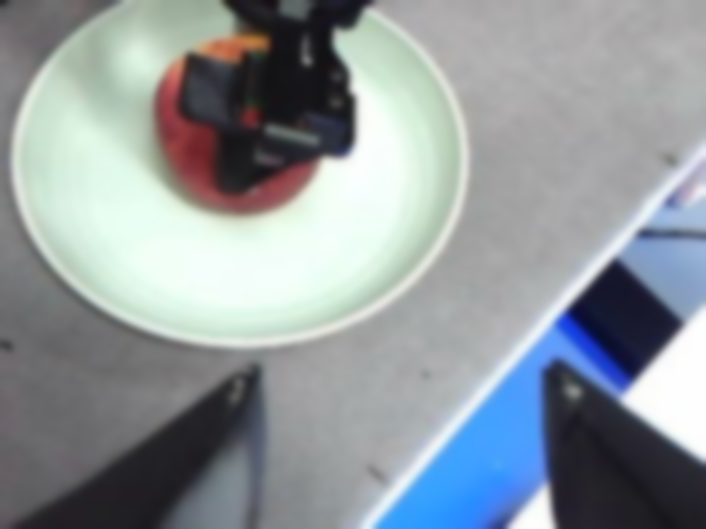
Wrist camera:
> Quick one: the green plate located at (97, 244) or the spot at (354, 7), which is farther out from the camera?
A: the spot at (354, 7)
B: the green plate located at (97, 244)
B
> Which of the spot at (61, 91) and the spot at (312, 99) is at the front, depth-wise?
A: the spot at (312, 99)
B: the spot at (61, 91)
A
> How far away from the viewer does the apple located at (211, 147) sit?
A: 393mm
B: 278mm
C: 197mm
A
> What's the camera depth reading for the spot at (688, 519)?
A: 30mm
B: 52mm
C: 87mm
C
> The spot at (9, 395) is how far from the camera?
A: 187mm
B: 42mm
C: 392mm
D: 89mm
C
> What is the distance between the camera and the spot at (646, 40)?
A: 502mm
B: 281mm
A
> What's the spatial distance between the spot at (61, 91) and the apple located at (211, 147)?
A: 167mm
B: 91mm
B
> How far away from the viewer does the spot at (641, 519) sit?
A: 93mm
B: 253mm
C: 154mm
A
